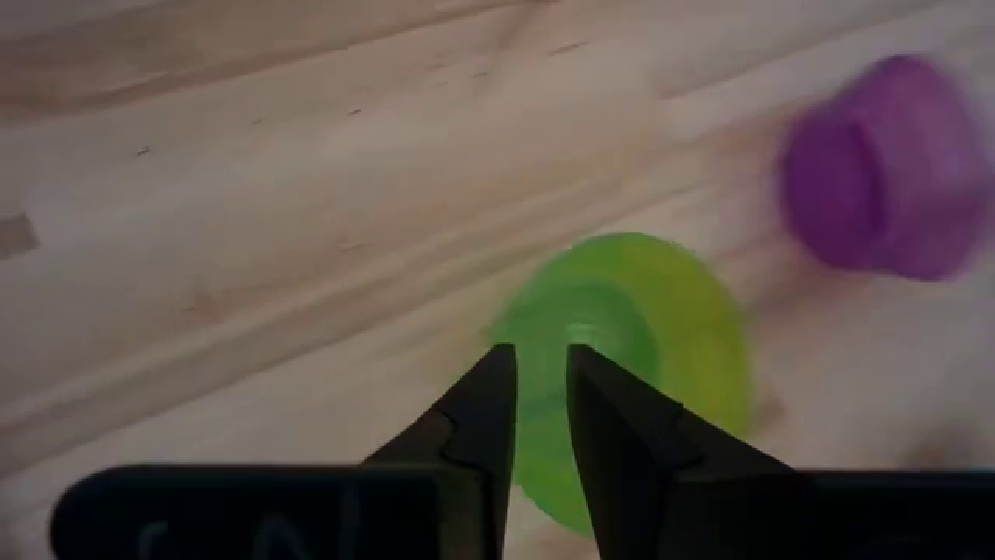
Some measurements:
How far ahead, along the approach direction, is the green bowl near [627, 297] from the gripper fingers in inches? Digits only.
5.2

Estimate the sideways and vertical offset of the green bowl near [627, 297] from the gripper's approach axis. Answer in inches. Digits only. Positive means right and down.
[+2.0, +1.4]

